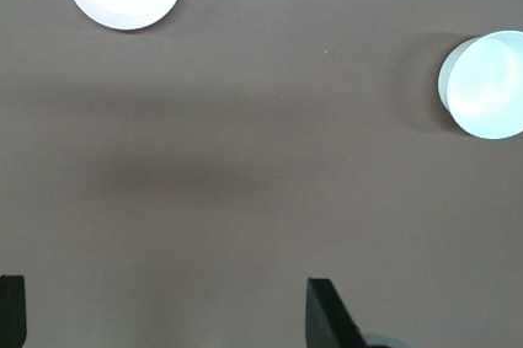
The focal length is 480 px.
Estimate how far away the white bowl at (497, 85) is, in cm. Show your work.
True size ≈ 11.7 cm
Edge pixels: (486, 36), (513, 135)
Size in the image = √((513 − 486)² + (135 − 36)²) = 103 px
Depth = focal length × true size ÷ size in the image = 480 × 11.7 ÷ 103 = 54.5 cm
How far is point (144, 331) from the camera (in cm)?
61.5
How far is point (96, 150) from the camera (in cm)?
55.6
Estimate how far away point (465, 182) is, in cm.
57.5
